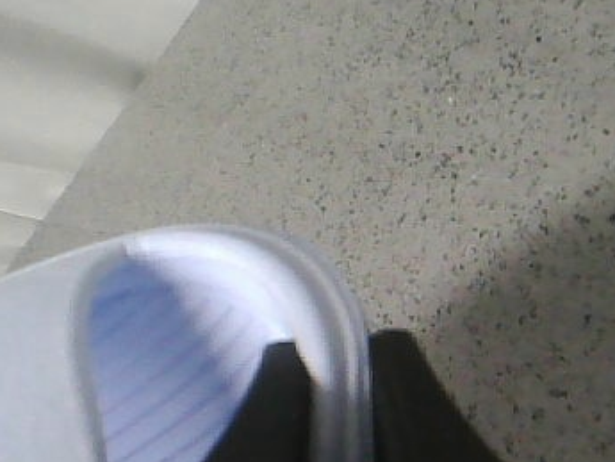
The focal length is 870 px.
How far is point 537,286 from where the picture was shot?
0.264 metres

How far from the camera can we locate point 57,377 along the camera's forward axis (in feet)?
0.496

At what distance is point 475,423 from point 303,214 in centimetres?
14.7

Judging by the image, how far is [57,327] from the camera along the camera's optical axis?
6.10 inches

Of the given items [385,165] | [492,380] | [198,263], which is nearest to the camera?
[198,263]

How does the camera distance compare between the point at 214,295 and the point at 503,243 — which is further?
the point at 503,243

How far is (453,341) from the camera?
0.291 metres

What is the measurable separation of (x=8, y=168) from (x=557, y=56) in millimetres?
523

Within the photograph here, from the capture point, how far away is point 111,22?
0.607 meters

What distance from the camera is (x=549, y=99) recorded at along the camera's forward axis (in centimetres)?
27.4

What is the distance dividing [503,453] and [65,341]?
6.05 inches

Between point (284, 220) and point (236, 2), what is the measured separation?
6.78 inches

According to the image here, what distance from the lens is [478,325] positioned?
11.09 inches

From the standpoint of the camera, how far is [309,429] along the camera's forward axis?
0.091 meters

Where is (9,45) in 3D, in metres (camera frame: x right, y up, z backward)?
(-0.208, 0.130, -0.614)

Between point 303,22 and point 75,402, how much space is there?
0.317m

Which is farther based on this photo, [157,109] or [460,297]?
[157,109]

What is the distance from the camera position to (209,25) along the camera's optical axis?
1.785ft

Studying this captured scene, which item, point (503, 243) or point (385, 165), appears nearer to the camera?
point (503, 243)

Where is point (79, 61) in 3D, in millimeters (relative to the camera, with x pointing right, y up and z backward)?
(-165, 123, -632)

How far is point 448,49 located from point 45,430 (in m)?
0.226

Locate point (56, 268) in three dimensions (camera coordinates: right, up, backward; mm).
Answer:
(-46, -7, -163)

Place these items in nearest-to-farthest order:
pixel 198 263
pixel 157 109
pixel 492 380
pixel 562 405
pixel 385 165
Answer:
pixel 198 263 < pixel 562 405 < pixel 492 380 < pixel 385 165 < pixel 157 109
